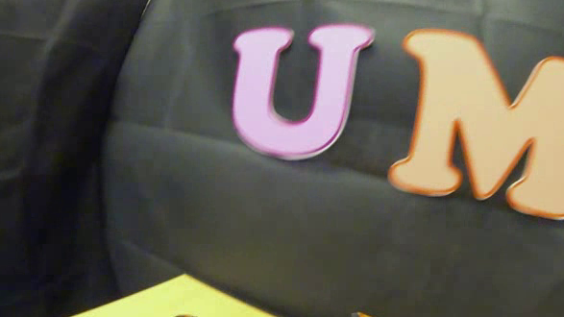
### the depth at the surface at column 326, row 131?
0.559 meters

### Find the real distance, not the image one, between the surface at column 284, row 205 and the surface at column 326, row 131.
0.172 meters

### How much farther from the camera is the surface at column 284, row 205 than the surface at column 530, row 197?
0.202 meters

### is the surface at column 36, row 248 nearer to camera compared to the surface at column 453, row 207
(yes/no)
no

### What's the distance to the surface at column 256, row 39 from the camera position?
0.639 meters

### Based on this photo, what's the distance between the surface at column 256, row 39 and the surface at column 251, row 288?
0.599 meters

